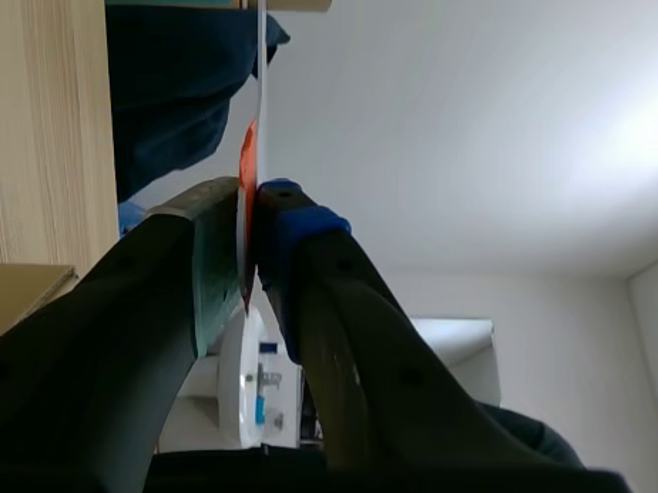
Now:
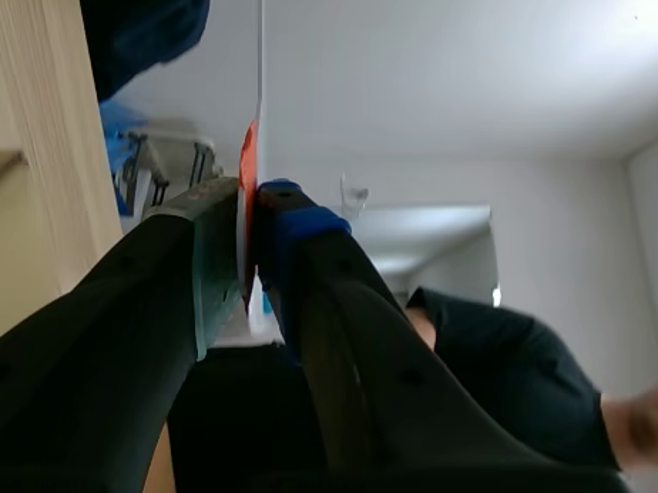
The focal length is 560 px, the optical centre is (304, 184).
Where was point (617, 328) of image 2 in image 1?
[628, 459]
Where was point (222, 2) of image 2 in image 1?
[236, 111]
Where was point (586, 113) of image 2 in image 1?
[586, 231]
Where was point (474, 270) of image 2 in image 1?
[476, 385]
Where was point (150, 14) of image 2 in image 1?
[173, 126]
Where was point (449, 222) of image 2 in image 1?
[450, 336]
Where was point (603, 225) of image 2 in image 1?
[608, 346]
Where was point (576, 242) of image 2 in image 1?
[581, 363]
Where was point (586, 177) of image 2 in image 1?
[588, 295]
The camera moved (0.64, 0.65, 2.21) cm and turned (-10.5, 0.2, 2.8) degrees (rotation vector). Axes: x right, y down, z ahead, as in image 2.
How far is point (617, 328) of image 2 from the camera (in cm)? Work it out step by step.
Match in image 1: (628, 459)
Lens distortion: small
With the camera's turn undone = (628, 459) rotated by (10.5, -0.2, -2.8) degrees = (614, 326)
Disparity in x = 614 - 617 = -3 px, too small to triangulate
Estimated depth ≈ 230.8 cm
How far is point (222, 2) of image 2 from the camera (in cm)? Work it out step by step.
Match in image 1: (236, 111)
Lens distortion: small
With the camera's turn undone = (236, 111) rotated by (10.5, -0.2, -2.8) degrees = (225, 7)
Disparity in y = 7 - 2 = 5 px, too small to triangulate
Estimated depth ≈ 142.7 cm
